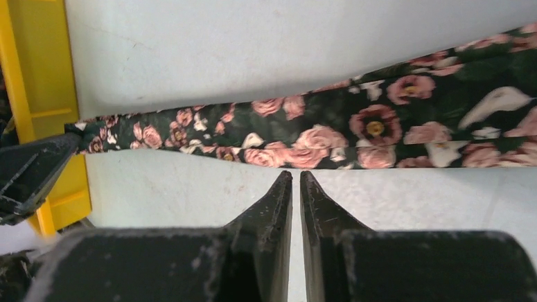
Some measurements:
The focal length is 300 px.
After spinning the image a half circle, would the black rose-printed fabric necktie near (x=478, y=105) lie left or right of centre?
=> left
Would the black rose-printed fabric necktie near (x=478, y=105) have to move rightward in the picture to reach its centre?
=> no
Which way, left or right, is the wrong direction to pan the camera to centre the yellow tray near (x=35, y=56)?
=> right
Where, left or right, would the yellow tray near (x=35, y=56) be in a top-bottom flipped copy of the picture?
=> left
